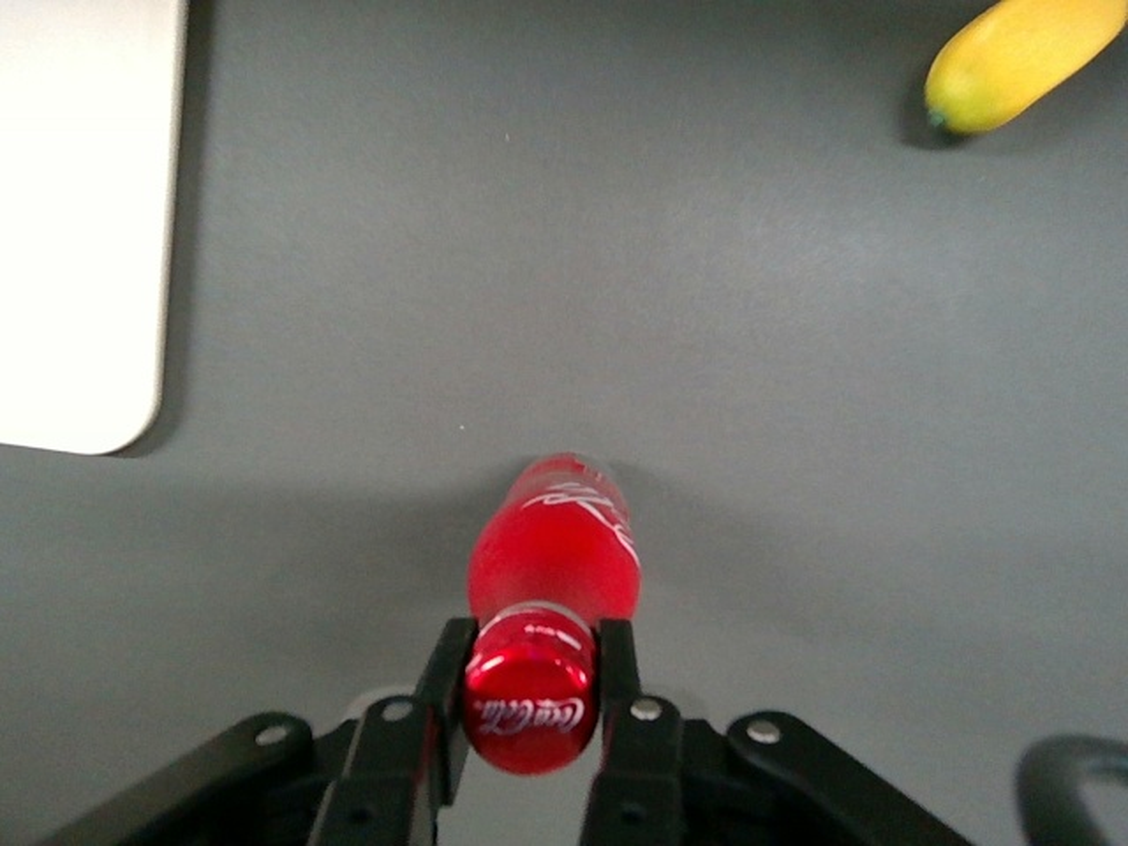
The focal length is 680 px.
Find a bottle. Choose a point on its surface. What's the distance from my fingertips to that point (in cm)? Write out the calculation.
Where the fingertips would meet: pixel (529, 657), depth: about 15.5 cm
Bottle: pixel (554, 563), depth: about 17.3 cm
Forward = object depth - fingertip depth = 17.3 - 15.5 = 1.8 cm
Right of the fingertips: about 0.5 cm
Down from the fingertips: about -1.8 cm
Straight-line distance = sqrt(forward^2 + right^2 + down^2) = sqrt(1.8^2 + 0.5^2 + (-1.8)^2) = 2.6 cm
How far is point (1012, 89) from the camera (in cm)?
28.3
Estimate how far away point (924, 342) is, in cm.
33.4
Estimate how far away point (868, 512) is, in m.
0.342
